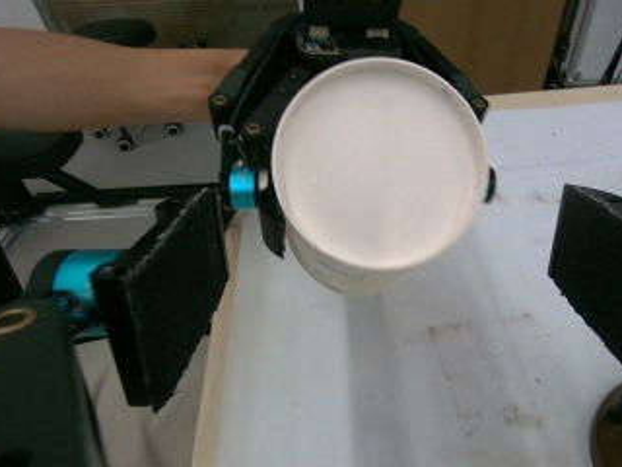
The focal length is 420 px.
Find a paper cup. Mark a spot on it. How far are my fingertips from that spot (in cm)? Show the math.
Where the fingertips would meet: at (388, 257), depth ≈ 11.2 cm
Paper cup: at (380, 150), depth ≈ 10.9 cm
Forward = object depth − fingertip depth = 10.9 − 11.2 = -0.3 cm
Right of the fingertips ≈ -0.3 cm
Down from the fingertips ≈ -2.8 cm
Distance = √(forward² + right² + down²) = √((-0.3)² + (-0.3)² + (-2.8)²) = 2.8 cm
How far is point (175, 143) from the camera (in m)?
1.90
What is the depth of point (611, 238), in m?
0.09
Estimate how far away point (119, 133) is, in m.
1.99
